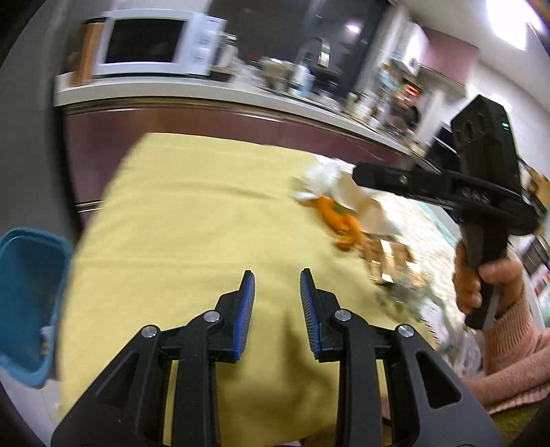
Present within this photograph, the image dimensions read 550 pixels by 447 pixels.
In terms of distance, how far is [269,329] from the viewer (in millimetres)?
148

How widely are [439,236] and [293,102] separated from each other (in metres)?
0.674

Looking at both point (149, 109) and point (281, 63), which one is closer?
point (149, 109)

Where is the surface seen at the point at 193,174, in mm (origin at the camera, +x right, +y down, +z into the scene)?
(-114, -68, 269)

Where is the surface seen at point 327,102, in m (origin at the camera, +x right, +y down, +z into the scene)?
(0.379, -0.901, 1.356)

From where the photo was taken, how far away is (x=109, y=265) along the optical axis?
13.1 cm

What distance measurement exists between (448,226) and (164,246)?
0.824 meters

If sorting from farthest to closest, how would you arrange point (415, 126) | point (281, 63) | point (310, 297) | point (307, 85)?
1. point (415, 126)
2. point (307, 85)
3. point (281, 63)
4. point (310, 297)

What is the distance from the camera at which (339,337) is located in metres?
0.072

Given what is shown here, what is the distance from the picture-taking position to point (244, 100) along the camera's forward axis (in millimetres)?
585

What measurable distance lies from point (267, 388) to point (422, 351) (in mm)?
104

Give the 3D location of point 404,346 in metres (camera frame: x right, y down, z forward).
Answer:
(0.047, 0.045, 0.058)

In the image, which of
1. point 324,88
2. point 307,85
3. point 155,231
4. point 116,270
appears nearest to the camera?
point 116,270

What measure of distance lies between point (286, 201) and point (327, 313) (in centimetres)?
22.2

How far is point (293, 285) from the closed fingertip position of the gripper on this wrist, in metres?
0.064

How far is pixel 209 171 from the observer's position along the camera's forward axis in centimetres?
28.6

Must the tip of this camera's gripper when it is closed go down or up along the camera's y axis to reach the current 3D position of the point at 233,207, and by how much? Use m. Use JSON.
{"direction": "up", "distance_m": 0.054}

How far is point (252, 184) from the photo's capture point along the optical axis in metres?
0.299

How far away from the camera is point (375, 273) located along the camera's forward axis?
0.243 meters

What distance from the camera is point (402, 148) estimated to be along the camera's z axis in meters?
1.461

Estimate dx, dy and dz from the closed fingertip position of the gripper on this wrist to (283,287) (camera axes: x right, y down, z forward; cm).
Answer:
(0.6, 2.2, 5.2)

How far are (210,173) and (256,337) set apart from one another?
22.4 centimetres

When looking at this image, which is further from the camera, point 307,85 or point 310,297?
point 307,85

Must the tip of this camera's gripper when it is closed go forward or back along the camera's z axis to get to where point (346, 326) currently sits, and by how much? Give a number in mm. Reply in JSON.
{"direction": "back", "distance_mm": 58}

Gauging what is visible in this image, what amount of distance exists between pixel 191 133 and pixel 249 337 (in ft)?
2.022

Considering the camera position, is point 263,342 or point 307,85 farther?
point 307,85

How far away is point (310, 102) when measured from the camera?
48.45 inches
